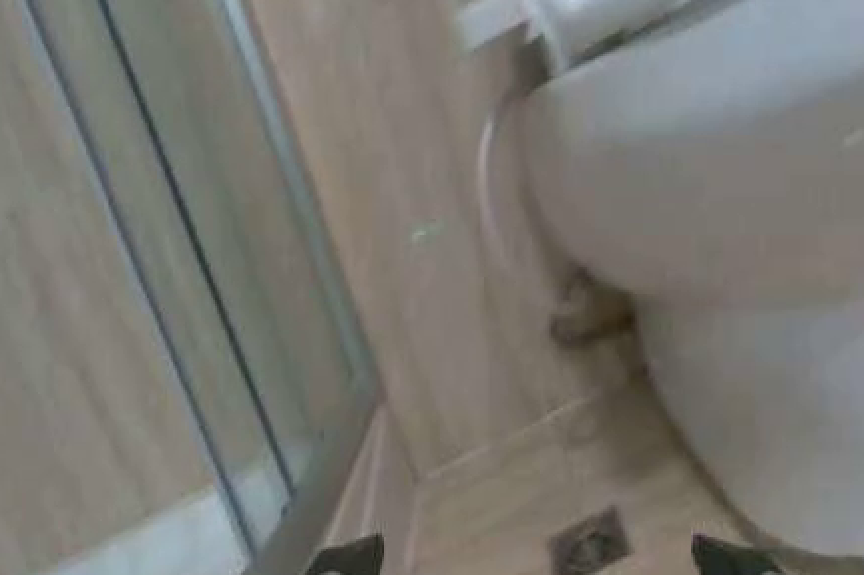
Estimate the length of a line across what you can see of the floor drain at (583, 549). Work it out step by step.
True size ≈ 9.8 cm
Edges: (552, 564), (624, 530)
Size in the image = sqrt((624 - 552)^2 + (564 - 530)^2) = 80 px
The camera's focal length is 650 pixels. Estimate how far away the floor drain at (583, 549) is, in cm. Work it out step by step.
Distance from the camera = focal length * true size / size in the image = 650 * 9.8 / 80 = 79.6 cm
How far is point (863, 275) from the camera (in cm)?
51.2
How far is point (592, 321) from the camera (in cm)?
112.6
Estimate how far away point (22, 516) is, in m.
1.161
